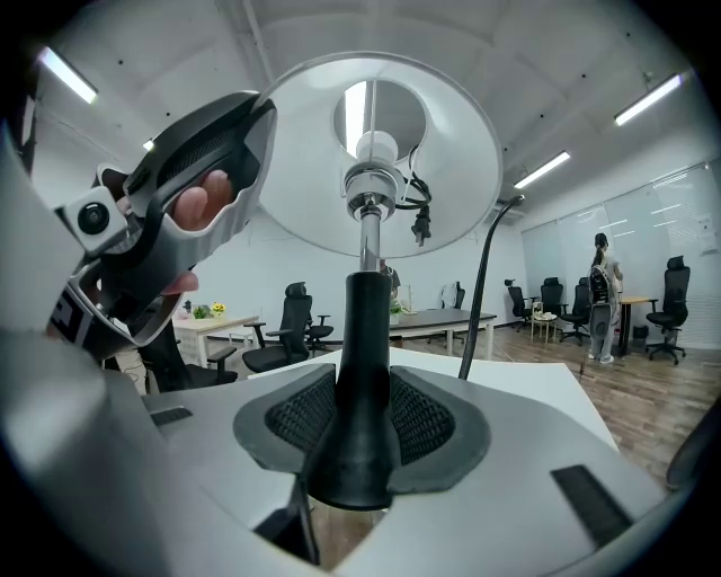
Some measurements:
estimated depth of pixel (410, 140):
2689 mm.
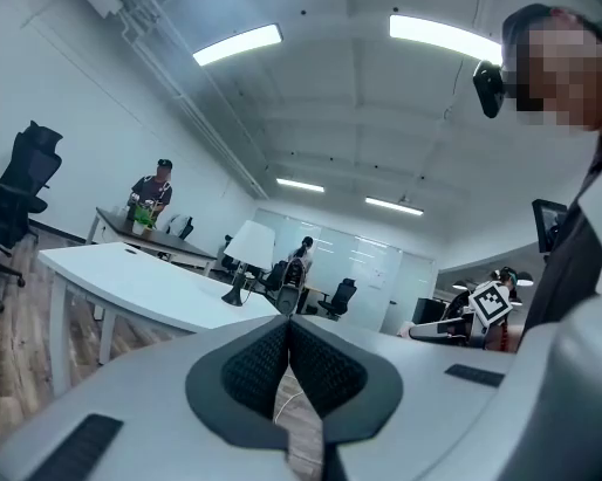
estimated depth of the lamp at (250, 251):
701 mm.
